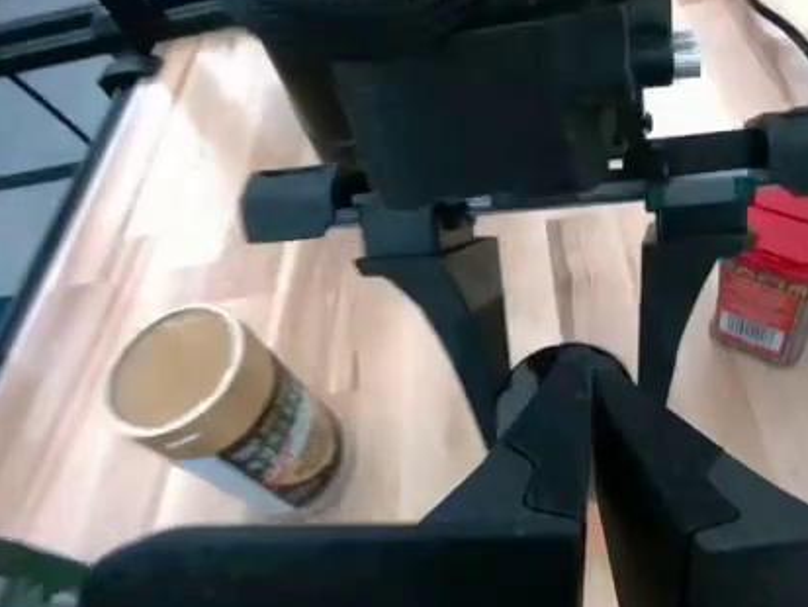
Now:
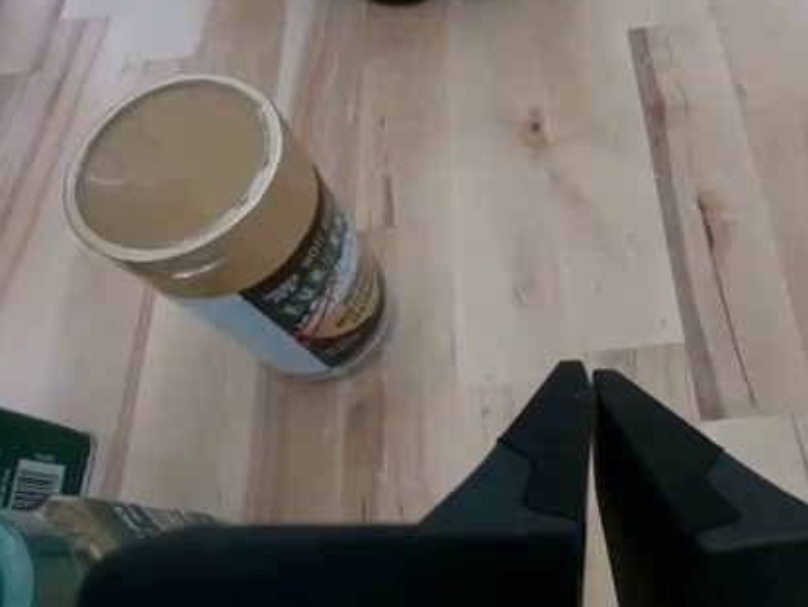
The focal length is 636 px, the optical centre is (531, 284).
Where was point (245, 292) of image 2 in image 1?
[220, 454]
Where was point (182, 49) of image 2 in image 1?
[210, 257]
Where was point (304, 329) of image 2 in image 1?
[268, 479]
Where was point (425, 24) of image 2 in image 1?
hidden
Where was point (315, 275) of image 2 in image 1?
[273, 438]
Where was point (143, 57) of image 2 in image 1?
[181, 265]
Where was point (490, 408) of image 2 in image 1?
hidden
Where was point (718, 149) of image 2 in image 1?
[613, 314]
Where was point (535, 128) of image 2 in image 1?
hidden
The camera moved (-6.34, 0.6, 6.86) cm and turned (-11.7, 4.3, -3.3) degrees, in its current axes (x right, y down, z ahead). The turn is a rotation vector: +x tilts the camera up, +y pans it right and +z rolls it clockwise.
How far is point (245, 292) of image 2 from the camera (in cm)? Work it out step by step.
Same point in image 1: (220, 454)
Lens distortion: small
Corrected for the turn = (220, 454) rotated by (11.7, -4.3, 3.3) degrees = (163, 305)
Disparity in x = 163 − 245 = -82 px
Pixels from centre = 163 − 531 = -368 px
Depth = (focal length × move right − pixels from centre × move ahead) ÷ disparity = (636 × (-6.34) − (-368) × 6.86) ÷ (-82) = (-4032.24 − (-2524.48)) ÷ (-82) = -1507.76 ÷ (-82) = 18.4 cm
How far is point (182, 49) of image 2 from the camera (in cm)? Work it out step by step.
Same point in image 1: (210, 257)
Lens distortion: small
Corrected for the turn = (210, 257) rotated by (11.7, -4.3, 3.3) degrees = (141, 98)
Disparity in y = 98 − 49 = 49 px
Pixels from centre = 98 − 284 = -186 px
Depth = (focal length × move down − pixels from centre × move ahead) ÷ disparity = (636 × 0.6 − (-186) × 6.86) ÷ 49 = (381.6 − (-1275.96)) ÷ 49 = 1657.56 ÷ 49 = 33.8 cm
